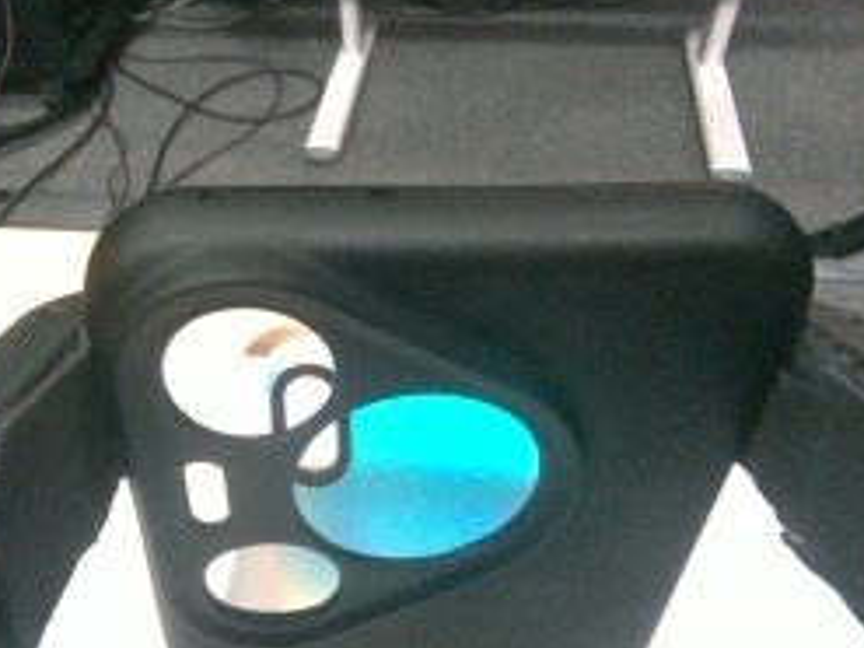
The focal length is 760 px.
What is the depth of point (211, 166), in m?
1.49
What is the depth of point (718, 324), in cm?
7.8
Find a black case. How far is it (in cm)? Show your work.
Position in the image: (456, 436)
Opposite edges: (127, 448), (743, 448)
Size in the image = 743 - 127 = 616 px
Real size ≈ 7.0 cm
Distance from the camera = focal length × real size / size in the image = 760 × 7.0 / 616 = 8.6 cm
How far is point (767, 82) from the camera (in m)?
1.56
